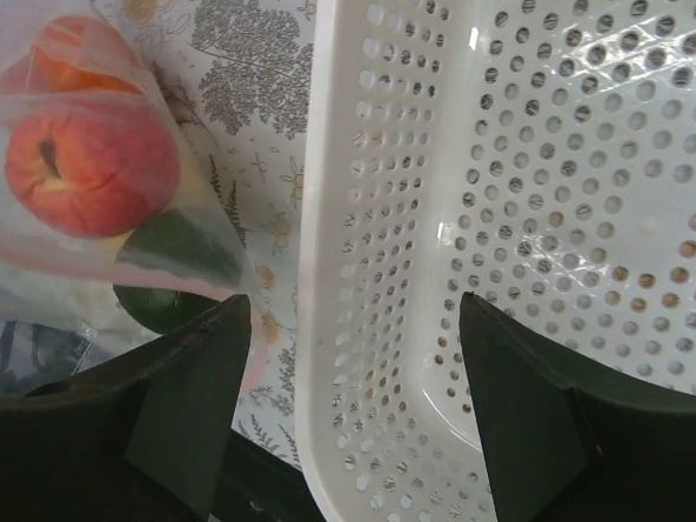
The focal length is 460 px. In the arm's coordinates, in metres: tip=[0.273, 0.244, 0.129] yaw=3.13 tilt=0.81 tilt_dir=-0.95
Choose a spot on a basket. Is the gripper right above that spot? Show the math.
Basket: at (521, 116)
Where the gripper would land: (468, 237)
Error right in the picture: about 0.022 m
Error up in the picture: about 0.059 m
Picture right, in the arm's axes = (cos(yaw), sin(yaw)) = (cos(3.13), sin(3.13)) = (-1.000, 0.012)
Picture up, in the arm's axes = (-sin(yaw), cos(yaw)) = (-0.012, -1.000)
Move = error right * picture right + error up * picture up = 0.022 * (-1.000, 0.012) + 0.059 * (-0.012, -1.000) = (-0.023, -0.059) m
Target = tip + move = (0.273, 0.244) + (-0.023, -0.059) = (0.250, 0.185) m
Length of the move = sqrt((-0.023)^2 + (-0.059)^2) = 0.063 m
Lined up (within 0.02 m)? 0.063 >= 0.02, so no
